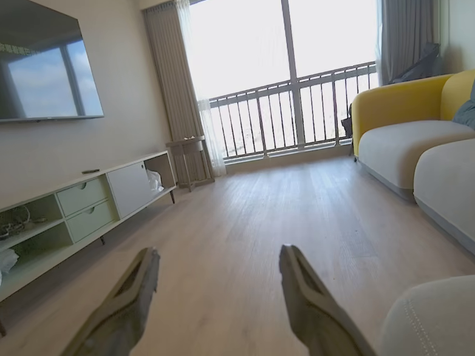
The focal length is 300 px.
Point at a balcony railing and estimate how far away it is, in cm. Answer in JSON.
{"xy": [256, 122], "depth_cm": 347.3}
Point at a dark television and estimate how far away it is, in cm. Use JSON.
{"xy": [2, 43], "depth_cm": 153.0}
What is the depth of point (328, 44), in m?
3.061
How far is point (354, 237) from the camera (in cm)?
135.3
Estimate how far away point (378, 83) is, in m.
2.935
